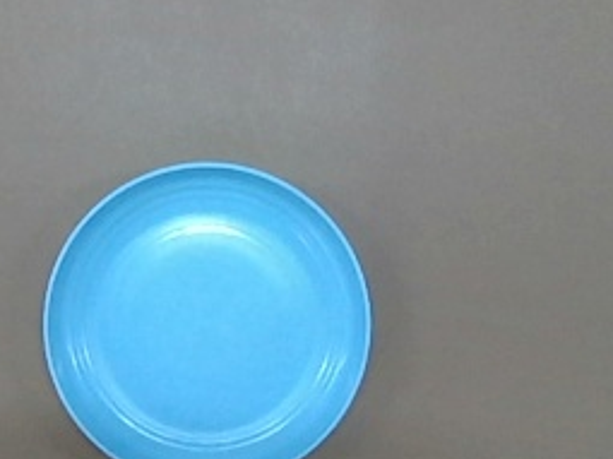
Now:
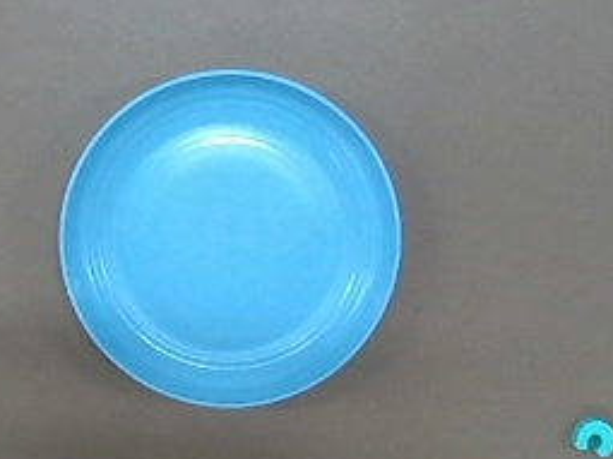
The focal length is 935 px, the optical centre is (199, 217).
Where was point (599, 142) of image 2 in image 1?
[557, 222]
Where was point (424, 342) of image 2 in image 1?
[399, 419]
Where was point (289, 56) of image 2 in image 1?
[259, 148]
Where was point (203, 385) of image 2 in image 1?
out of view
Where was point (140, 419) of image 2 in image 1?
out of view
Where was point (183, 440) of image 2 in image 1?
out of view
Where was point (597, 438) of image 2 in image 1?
out of view
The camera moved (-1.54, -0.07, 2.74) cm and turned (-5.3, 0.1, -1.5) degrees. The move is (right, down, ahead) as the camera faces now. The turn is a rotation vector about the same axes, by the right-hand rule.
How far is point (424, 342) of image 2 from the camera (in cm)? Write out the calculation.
Match in image 1: (399, 419)
Lens distortion: small
Corrected for the turn = (399, 419) rotated by (5.3, -0.1, 1.5) degrees = (390, 335)
Parallax in x = 390 - 424 = -34 px
Pixels from centre = 390 - 199 = 191 px
Depth = (focal length × move right - pixels from centre × move ahead) / parallax = (935 × (-1.54) - 191 × 2.74) / (-34) = (-1439.9 - 523.34) / (-34) = -1963.24 / (-34) = 57.7 cm
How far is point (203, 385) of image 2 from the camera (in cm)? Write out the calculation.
Match in image 1: out of view, so can't triangulate
Depth ≈ 55.6 cm
